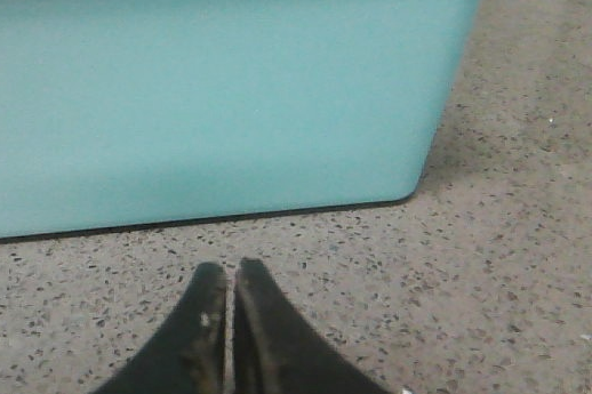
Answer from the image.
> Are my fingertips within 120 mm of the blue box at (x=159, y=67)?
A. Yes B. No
A
